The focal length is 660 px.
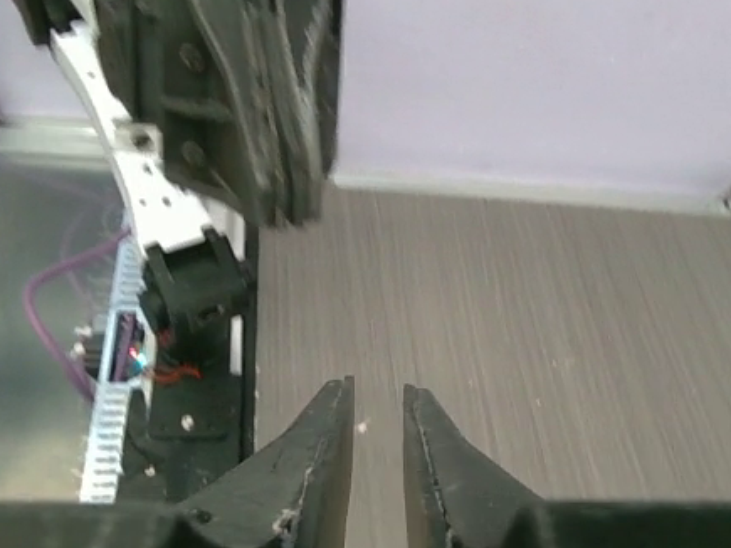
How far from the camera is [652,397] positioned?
0.690 metres

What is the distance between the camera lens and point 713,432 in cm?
67.3

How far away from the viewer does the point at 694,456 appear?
65.2cm

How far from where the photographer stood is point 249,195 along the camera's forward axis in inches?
6.80

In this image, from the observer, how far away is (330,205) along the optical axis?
0.788 meters

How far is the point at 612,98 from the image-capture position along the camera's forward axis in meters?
0.832

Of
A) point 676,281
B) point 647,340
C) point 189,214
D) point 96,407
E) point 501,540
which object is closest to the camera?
point 501,540

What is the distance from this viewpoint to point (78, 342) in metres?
0.621

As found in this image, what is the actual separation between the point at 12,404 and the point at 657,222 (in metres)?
0.782

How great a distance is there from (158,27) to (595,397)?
59.7 cm

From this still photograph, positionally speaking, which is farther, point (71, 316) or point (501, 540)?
point (71, 316)

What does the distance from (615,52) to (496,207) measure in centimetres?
22.5

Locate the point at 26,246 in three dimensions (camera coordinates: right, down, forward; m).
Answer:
(-0.345, -0.027, 0.681)

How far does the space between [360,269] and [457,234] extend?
0.138 meters

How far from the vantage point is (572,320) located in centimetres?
74.0

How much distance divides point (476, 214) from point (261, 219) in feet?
2.232

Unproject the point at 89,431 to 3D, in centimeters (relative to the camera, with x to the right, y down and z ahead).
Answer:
(-24.0, 13.7, 57.0)

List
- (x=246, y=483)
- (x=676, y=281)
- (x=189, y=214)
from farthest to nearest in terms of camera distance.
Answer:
(x=676, y=281) > (x=189, y=214) > (x=246, y=483)

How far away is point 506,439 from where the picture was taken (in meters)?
0.631

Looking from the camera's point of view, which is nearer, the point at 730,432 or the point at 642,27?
the point at 730,432

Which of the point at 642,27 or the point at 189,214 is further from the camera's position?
the point at 642,27

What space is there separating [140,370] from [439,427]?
556 millimetres

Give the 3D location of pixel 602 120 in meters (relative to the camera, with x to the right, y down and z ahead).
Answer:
(0.308, -0.199, 0.858)
